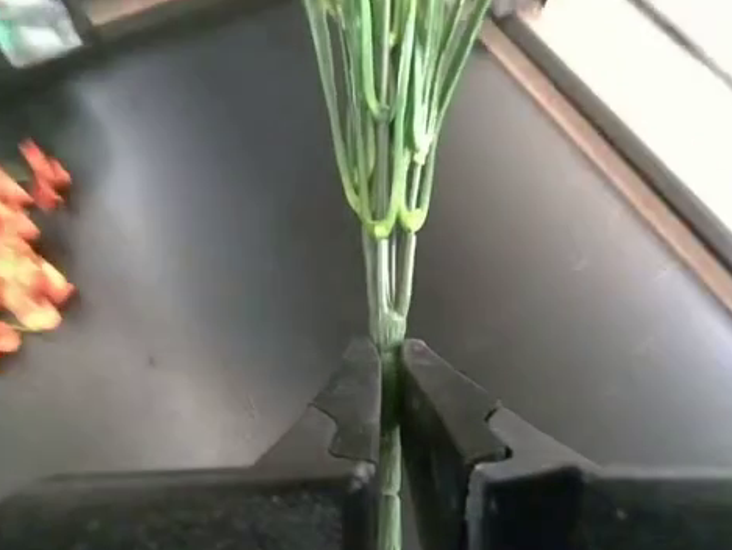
Find the depth of point [486, 55].
[A] 37.7 centimetres
[B] 21.1 centimetres
Answer: [A]
what's the real distance point [345, 380] to point [311, 53]
[A] 67.1 centimetres
[B] 33.9 centimetres
Answer: [B]
how far away is point [445, 294] from the camera in this shot
[A] 14.3 centimetres
[B] 29.9 centimetres
[C] 62.5 centimetres
Answer: [B]
Distance of point [345, 380] from the lens?
[A] 8.4 centimetres
[B] 15.0 centimetres
[C] 47.6 centimetres
[D] 26.8 centimetres
Answer: [A]
Give me the depth of point [95, 339].
[A] 96.4 centimetres
[B] 51.7 centimetres
[C] 27.7 centimetres
Answer: [C]
What's the range from the camera to point [337, 455]?
[A] 6.1 centimetres
[B] 3.7 centimetres
[C] 10.1 centimetres
Answer: [A]
Can you tell me whether point [579, 297] or point [311, 53] is closer to the camera?
[A] point [579, 297]
[B] point [311, 53]
Answer: [A]
